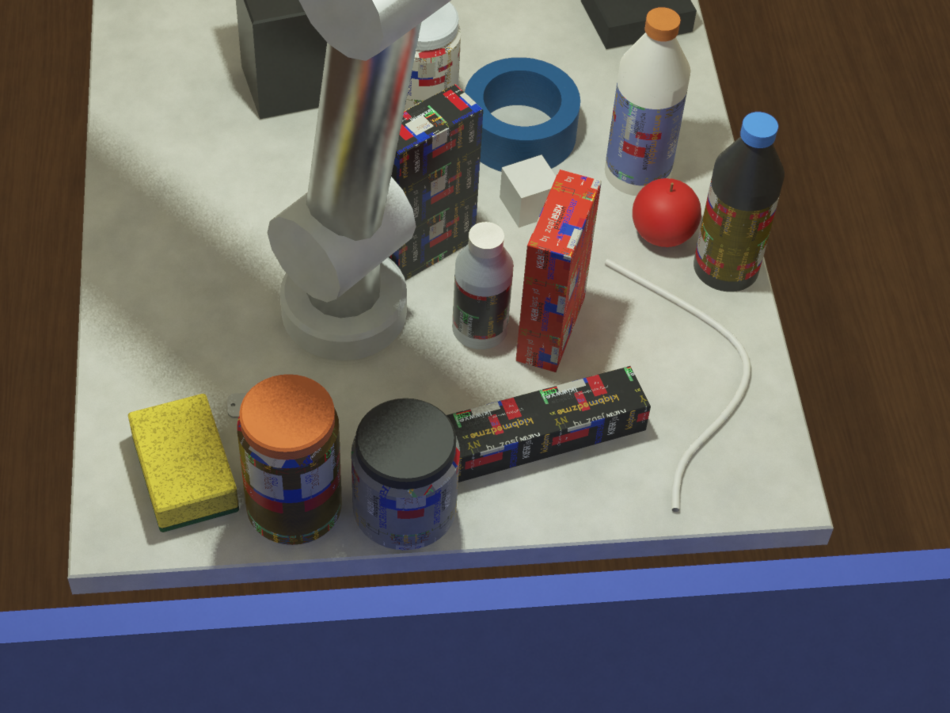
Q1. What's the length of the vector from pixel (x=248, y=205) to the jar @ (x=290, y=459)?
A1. 40 cm

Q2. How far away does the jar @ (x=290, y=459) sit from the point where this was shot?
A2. 135 cm or so.

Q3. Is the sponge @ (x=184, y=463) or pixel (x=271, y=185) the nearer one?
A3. the sponge @ (x=184, y=463)

